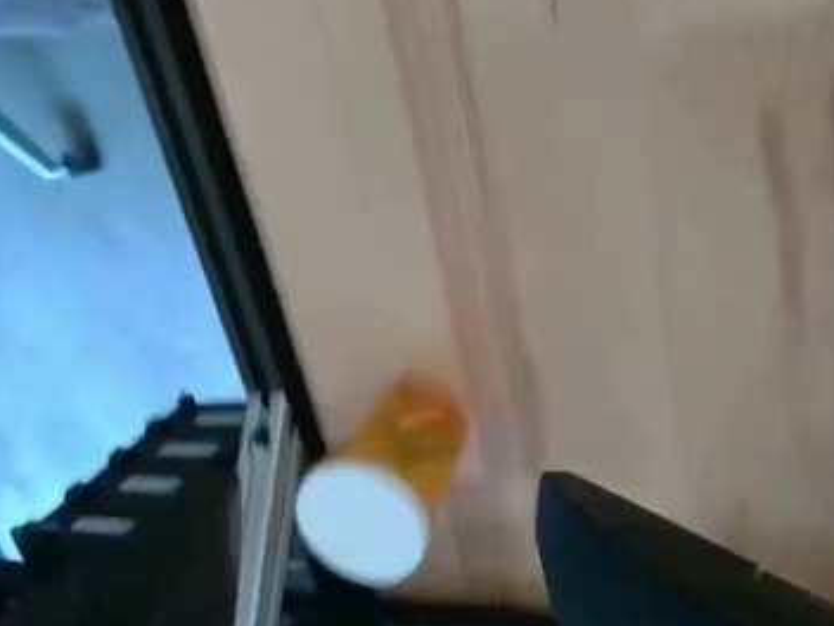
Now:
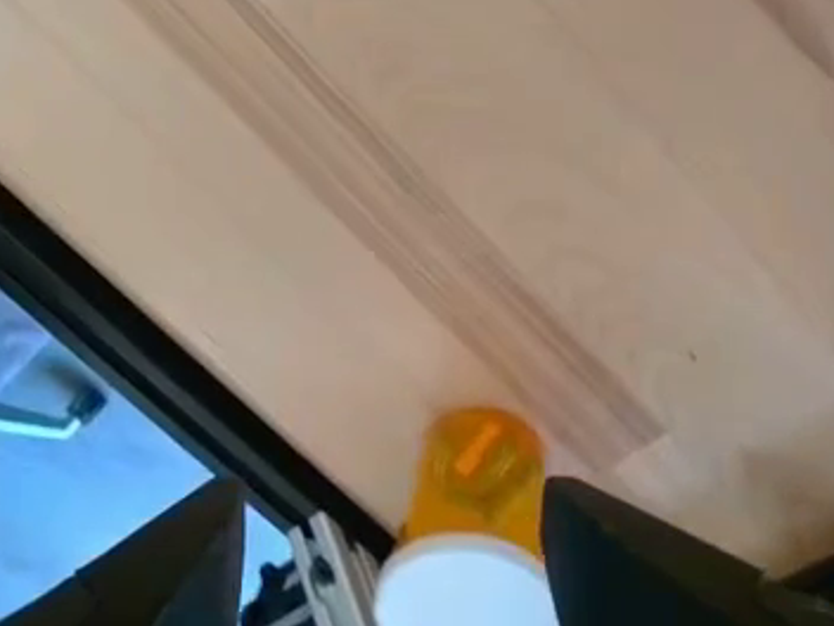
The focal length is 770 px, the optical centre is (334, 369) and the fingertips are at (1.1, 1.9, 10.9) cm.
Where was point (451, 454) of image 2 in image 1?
[400, 411]
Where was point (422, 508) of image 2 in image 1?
[363, 437]
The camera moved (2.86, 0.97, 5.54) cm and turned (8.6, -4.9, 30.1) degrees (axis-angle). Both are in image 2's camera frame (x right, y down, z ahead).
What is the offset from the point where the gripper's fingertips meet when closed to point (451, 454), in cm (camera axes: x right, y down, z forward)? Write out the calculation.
Match in image 1: (400, 411)
Lens distortion: small
Corrected for the turn = (400, 411) rotated by (-8.6, 4.9, -30.1) degrees = (508, 467)
Shift in x = 508 - 451 = 57 px
Pixels from centre = 508 - 334 = 174 px
Depth = (focal length * move right - pixels from centre * move ahead) / shift = (770 * 2.86 - 174 * 5.54) / 57 = (2202.2 - 963.96) / 57 = 1238.24 / 57 = 21.7 cm
Right of the camera = (x - centre x) * depth / focal length = (451 - 334) * 21.7 / 770 = 3.3 cm
Down from the camera = (y - centre y) * depth / focal length = (454 - 369) * 21.7 / 770 = 2.4 cm
Offset = (right, down, depth) - fingertips = (3.3, 2.4, 21.7) - (1.1, 1.9, 10.9) = (2.2, 0.5, 10.8) cm
Between the fingers? no
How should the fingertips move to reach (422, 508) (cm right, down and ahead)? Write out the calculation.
Match in image 1: (363, 437)
Lens distortion: small
Corrected for the turn = (363, 437) rotated by (-8.6, 4.9, -30.1) degrees = (489, 510)
Shift in x = 489 - 422 = 67 px
Pixels from centre = 489 - 334 = 155 px
Depth = (focal length * move right - pixels from centre * move ahead) / shift = (770 * 2.86 - 155 * 5.54) / 67 = (2202.2 - 858.7) / 67 = 1343.5 / 67 = 20.1 cm
Right of the camera = (x - centre x) * depth / focal length = (422 - 334) * 20.1 / 770 = 2.3 cm
Down from the camera = (y - centre y) * depth / focal length = (508 - 369) * 20.1 / 770 = 3.6 cm
Offset = (right, down, depth) - fingertips = (2.3, 3.6, 20.1) - (1.1, 1.9, 10.9) = (1.2, 1.7, 9.2) cm
Between the fingers? no
